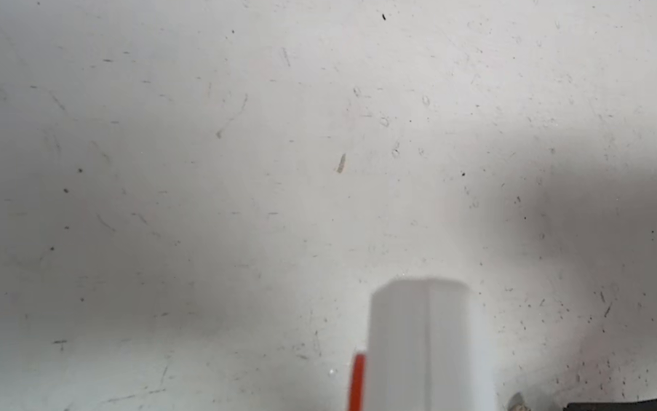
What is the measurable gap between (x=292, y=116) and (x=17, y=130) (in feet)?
0.297

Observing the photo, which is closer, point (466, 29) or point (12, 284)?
point (12, 284)

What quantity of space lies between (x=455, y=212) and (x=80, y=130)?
0.520 ft

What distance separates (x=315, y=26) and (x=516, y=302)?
0.163 metres

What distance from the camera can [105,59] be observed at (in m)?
0.182

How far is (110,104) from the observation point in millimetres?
182

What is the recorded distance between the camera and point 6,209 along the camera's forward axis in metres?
0.168

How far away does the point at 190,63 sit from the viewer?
19.3 centimetres

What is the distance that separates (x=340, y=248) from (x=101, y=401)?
0.306ft

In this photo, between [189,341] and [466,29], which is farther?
[466,29]

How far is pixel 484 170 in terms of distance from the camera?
0.248 meters

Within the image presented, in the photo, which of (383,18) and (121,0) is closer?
(121,0)

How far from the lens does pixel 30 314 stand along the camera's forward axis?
0.169 metres

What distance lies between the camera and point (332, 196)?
0.694 ft

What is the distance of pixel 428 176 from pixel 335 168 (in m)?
0.049

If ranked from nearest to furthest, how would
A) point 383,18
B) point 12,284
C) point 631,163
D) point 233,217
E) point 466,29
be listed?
point 12,284
point 233,217
point 383,18
point 466,29
point 631,163

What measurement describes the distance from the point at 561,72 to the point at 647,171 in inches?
3.88

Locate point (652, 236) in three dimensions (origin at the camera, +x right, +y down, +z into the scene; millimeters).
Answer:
(218, 20, 302)

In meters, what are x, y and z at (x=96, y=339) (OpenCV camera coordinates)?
(-0.071, 0.039, 0.175)

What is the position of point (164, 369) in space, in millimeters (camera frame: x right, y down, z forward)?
(-53, 50, 182)

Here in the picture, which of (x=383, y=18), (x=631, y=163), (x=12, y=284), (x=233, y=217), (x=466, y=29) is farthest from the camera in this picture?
(x=631, y=163)

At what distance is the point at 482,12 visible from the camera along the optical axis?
10.16 inches

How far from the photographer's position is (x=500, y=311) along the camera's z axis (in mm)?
243
